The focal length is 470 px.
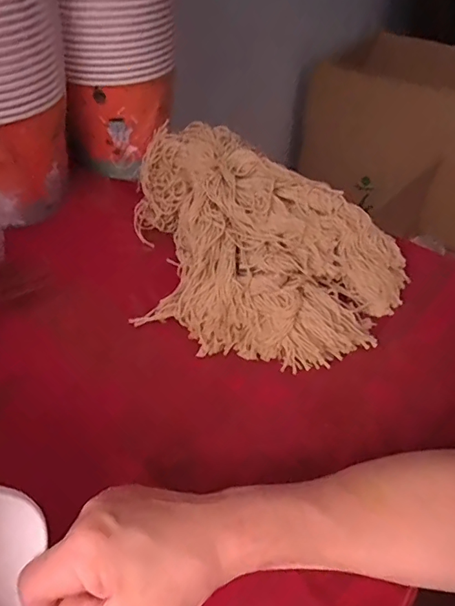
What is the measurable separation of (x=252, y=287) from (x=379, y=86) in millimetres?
1009

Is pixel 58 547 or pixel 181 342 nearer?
pixel 58 547

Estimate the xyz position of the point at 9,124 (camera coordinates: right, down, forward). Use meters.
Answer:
(-0.218, -0.179, 0.473)

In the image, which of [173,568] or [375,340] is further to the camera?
[375,340]

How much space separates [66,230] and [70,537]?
0.406 m

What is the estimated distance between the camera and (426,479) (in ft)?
0.960

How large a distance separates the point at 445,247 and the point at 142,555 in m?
1.049

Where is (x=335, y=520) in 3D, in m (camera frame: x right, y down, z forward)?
(0.062, 0.124, 0.270)

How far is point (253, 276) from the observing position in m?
0.456

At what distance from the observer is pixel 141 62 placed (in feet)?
1.821

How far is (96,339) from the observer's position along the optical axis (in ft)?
1.453

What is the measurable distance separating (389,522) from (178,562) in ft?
0.408

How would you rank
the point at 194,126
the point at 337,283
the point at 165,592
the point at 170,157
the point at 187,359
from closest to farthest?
the point at 165,592 → the point at 187,359 → the point at 337,283 → the point at 170,157 → the point at 194,126

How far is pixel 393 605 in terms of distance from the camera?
0.291m

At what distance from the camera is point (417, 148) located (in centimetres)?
125.6

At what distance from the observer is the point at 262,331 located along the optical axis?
0.439 meters

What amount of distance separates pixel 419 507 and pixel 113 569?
176 millimetres

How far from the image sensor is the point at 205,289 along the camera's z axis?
452mm

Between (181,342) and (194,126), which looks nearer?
(181,342)

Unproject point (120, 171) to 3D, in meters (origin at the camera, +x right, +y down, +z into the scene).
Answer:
(-0.146, -0.179, 0.644)

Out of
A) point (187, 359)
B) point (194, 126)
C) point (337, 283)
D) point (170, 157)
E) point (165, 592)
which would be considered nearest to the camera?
point (165, 592)

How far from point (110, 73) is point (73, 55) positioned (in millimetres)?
45

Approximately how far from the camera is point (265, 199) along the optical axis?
19.40 inches
